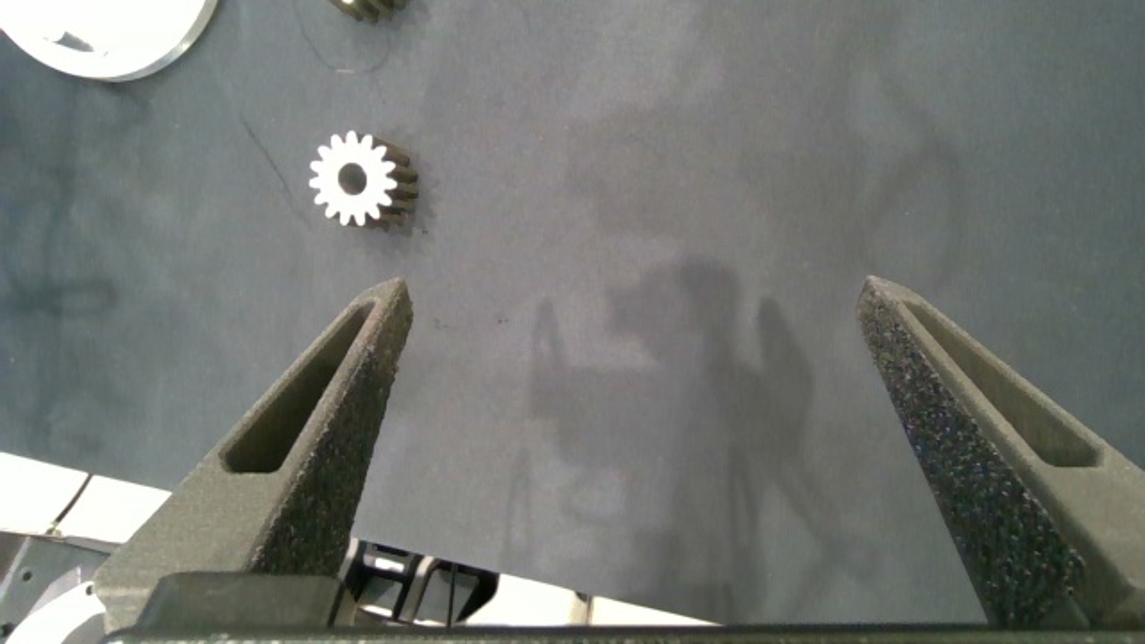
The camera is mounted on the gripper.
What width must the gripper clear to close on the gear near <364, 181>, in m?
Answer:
0.04
